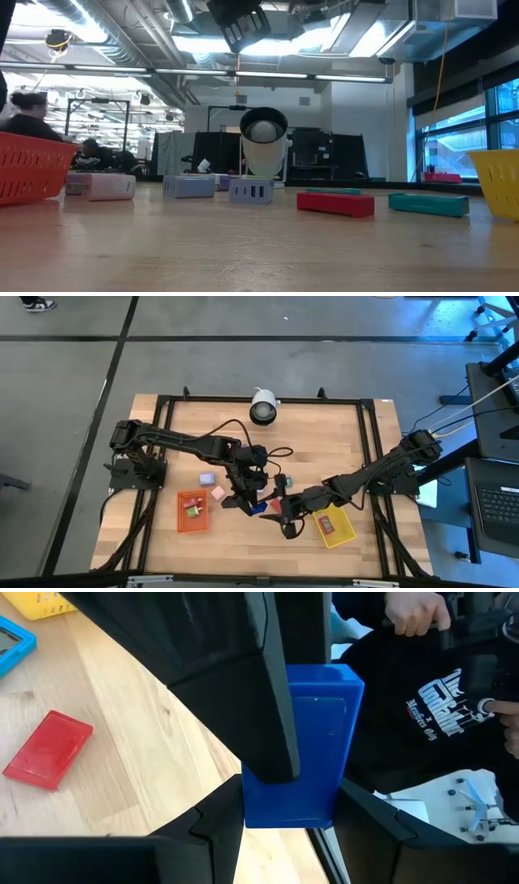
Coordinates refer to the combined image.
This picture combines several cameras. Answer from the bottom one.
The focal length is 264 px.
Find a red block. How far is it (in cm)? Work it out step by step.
Pixel: (49, 750)
Edges: (27, 783), (69, 717)
Span in pixels = sqrt((69 - 27)^2 + (783 - 717)^2) = 78 px
Actual span ≈ 6.1 cm
Depth = focal length * actual span / span in pixels = 264 * 6.1 / 78 = 20.6 cm
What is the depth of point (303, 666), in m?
0.083
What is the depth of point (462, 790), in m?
1.904
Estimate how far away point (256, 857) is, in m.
0.310
